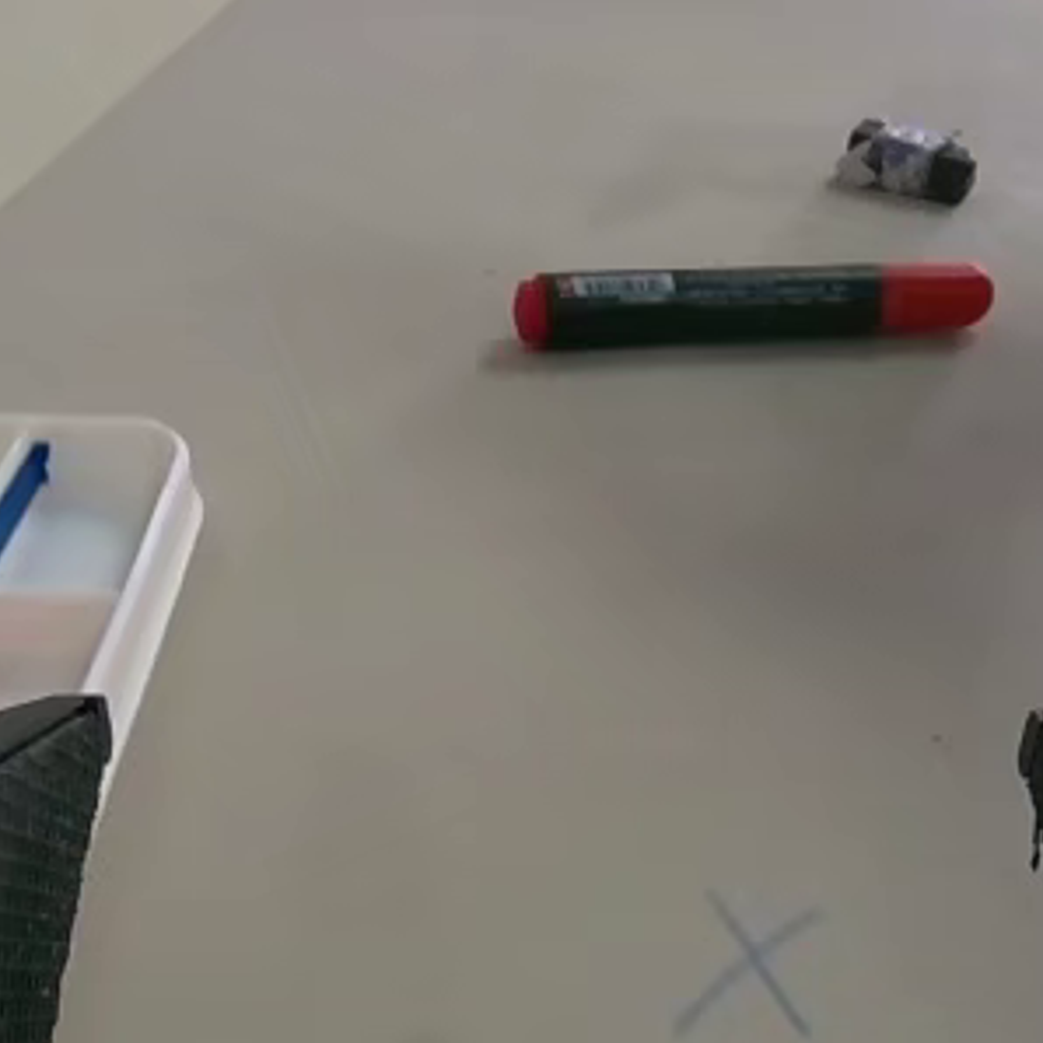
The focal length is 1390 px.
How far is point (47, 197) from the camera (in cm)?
42.4
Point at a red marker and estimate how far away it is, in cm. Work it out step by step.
Pixel: (799, 302)
Opposite edges: (515, 313), (991, 296)
Apparent size = √((991 − 515)² + (313 − 296)²) = 476 px
Actual size ≈ 12.7 cm
Distance from the camera = focal length × actual size ÷ apparent size = 1390 × 12.7 ÷ 476 = 37.1 cm
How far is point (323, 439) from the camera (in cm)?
31.4
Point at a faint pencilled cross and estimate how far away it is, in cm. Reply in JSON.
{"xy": [750, 960], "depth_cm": 21.1}
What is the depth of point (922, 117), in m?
0.496
